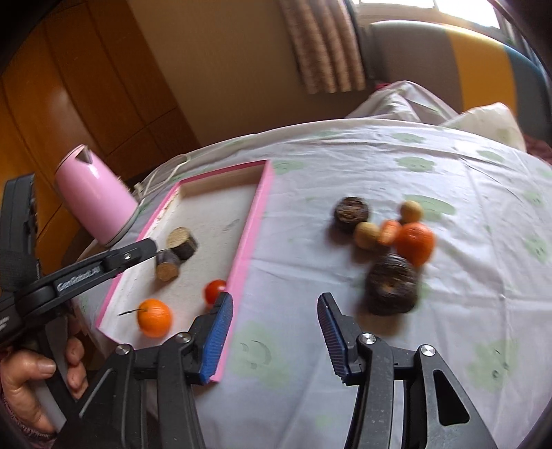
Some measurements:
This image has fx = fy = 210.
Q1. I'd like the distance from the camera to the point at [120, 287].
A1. 9.4in, roughly.

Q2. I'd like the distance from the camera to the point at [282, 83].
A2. 39.9in, roughly.

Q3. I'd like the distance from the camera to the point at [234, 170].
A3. 13.1in, roughly.

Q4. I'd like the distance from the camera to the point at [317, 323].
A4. 6.4in, roughly.

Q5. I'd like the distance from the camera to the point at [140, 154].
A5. 45.3in, roughly.

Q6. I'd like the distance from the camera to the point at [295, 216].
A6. 10.1in, roughly.

